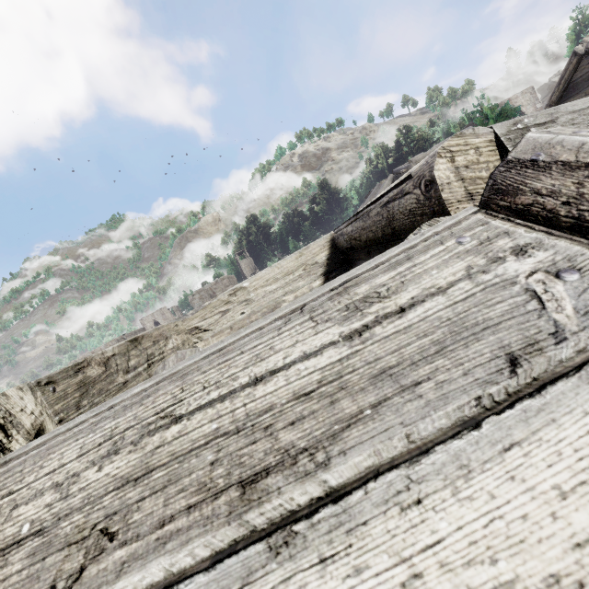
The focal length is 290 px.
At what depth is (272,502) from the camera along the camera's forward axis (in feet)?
1.94

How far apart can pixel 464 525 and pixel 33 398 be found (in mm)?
1809

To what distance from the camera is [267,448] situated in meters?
0.68

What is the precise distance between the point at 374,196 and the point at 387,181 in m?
2.40

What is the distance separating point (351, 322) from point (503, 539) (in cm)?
54

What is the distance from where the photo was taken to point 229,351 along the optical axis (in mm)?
1000

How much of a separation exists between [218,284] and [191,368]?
105 feet

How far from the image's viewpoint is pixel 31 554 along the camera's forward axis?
72 centimetres

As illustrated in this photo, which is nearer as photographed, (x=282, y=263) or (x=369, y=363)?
(x=369, y=363)

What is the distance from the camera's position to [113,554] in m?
0.64

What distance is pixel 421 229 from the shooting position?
3.67ft

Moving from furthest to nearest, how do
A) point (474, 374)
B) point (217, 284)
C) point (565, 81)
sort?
point (217, 284) > point (565, 81) > point (474, 374)

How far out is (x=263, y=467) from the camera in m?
0.65

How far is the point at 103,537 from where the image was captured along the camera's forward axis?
683 millimetres

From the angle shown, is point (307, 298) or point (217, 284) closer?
point (307, 298)

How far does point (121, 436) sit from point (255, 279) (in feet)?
8.74

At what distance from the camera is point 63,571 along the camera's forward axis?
2.16ft

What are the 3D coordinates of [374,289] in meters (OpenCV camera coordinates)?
(0.25, -0.02, 0.94)

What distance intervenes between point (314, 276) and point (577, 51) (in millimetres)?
10994

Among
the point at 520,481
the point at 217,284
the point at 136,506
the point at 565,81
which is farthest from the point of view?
the point at 217,284

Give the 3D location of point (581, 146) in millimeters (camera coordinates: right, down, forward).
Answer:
(807, -416, 829)

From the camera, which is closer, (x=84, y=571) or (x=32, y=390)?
(x=84, y=571)

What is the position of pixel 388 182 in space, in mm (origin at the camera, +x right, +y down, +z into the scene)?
(6626, -7855, 20688)
